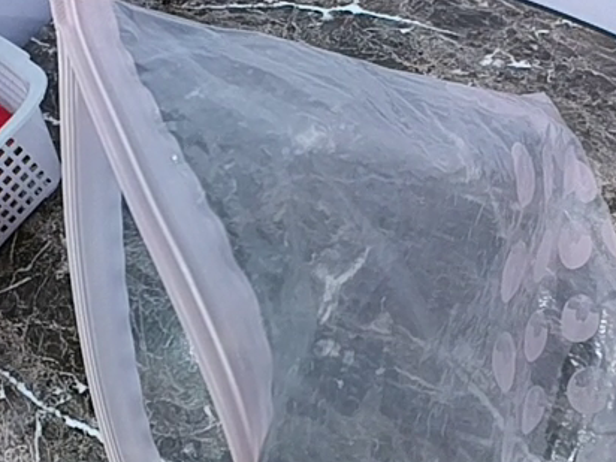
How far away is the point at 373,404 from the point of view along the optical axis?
0.285 metres

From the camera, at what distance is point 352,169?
0.362 meters

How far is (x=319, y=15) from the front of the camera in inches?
17.83

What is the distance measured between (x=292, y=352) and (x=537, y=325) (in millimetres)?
154

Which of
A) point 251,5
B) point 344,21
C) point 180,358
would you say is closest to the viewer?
point 180,358

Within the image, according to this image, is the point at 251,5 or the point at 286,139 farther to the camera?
the point at 251,5

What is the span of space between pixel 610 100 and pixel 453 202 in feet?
0.585

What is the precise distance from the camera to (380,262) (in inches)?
12.87

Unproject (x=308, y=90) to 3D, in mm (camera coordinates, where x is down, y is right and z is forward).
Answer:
(-112, 2, 401)

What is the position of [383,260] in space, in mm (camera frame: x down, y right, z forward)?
(19, 48, 327)

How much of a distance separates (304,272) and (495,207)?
0.138 meters

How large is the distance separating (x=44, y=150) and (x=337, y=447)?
0.297m

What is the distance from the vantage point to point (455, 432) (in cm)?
27.1

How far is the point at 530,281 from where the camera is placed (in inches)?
12.09

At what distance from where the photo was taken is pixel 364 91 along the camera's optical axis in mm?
396

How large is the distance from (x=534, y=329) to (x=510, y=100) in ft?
0.590

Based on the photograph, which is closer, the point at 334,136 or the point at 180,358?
the point at 180,358

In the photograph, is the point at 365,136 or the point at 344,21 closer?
the point at 365,136

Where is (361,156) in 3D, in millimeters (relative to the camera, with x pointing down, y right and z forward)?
(-54, 39, 366)

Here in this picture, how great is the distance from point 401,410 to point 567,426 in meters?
0.103

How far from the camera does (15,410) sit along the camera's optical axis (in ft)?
1.005

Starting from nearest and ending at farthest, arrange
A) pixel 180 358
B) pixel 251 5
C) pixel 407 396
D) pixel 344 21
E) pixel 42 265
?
pixel 407 396 → pixel 180 358 → pixel 42 265 → pixel 344 21 → pixel 251 5

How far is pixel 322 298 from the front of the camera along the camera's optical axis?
12.57 inches
